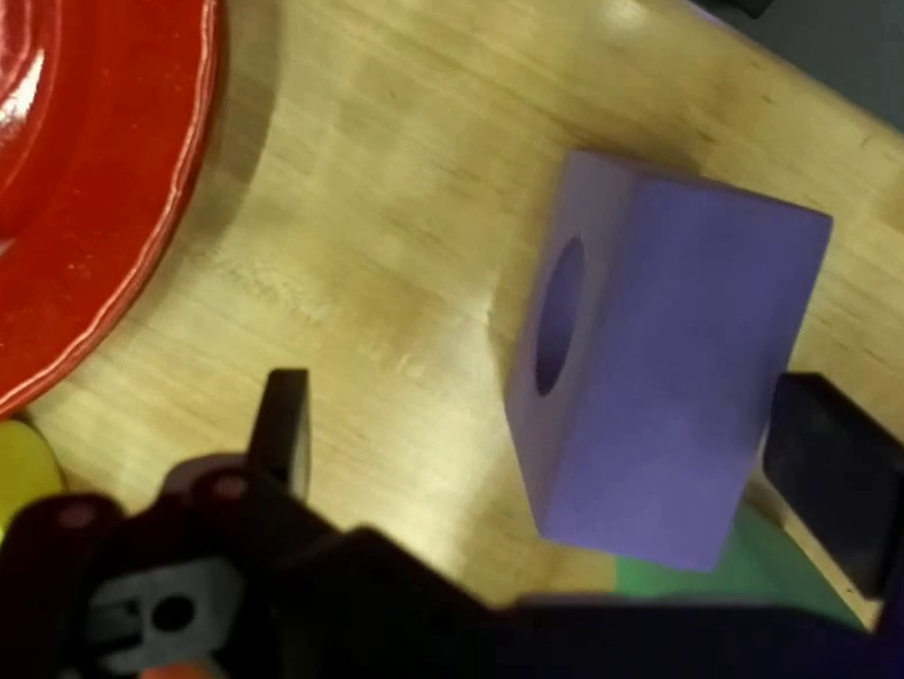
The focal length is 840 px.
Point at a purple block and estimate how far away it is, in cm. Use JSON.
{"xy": [678, 268], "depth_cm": 15.6}
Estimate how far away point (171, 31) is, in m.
0.206
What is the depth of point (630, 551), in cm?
17.0
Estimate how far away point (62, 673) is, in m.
0.082
